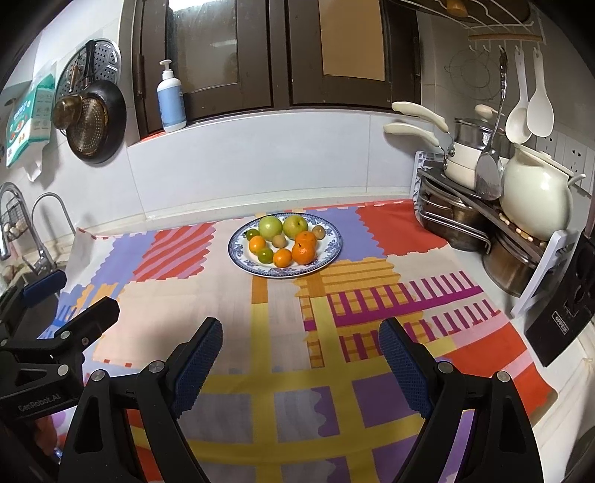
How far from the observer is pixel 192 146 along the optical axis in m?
0.44

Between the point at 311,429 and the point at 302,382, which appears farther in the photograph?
the point at 302,382

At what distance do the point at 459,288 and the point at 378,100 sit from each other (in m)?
0.48

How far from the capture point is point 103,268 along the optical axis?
416 millimetres

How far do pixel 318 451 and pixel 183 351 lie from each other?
0.605 ft

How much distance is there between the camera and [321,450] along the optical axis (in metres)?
0.16

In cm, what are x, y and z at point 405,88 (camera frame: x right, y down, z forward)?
(27.8, -44.6, 44.4)

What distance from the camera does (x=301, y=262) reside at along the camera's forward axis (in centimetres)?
38.0

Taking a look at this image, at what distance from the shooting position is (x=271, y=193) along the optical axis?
530 mm

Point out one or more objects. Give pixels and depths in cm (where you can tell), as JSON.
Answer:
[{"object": "cream jug", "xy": [536, 196]}, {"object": "blue-patterned plate", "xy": [330, 256], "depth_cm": 39.9}]

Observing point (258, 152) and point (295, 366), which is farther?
point (258, 152)

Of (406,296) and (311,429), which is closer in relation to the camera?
(311,429)

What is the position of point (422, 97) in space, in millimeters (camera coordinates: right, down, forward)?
(335, -435, 452)

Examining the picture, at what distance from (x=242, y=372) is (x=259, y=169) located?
420 millimetres

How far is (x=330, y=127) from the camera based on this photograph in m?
0.45

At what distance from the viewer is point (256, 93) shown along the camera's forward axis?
0.44 meters

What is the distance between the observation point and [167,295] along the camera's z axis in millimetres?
348

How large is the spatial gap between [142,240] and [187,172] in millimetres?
216
